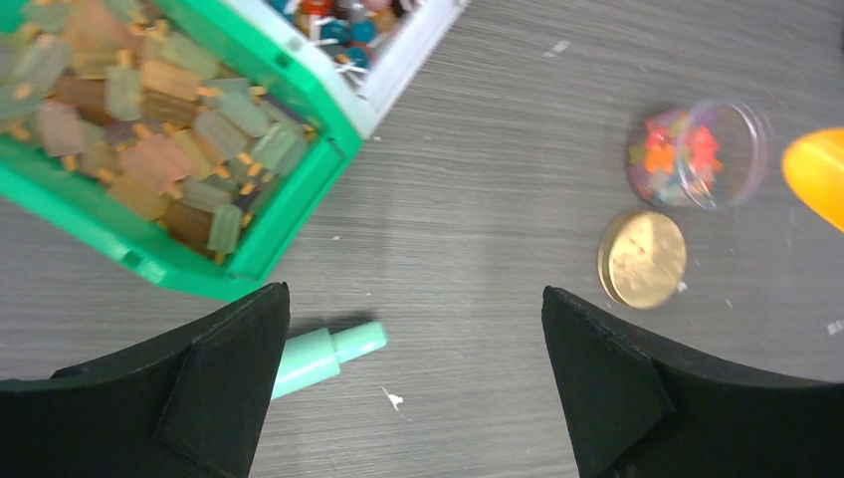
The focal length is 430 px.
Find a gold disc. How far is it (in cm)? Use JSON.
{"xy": [643, 243], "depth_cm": 36.0}
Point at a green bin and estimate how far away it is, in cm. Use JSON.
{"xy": [57, 193], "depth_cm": 18.2}
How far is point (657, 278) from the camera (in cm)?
36.8
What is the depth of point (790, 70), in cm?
40.8
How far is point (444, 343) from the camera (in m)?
0.325
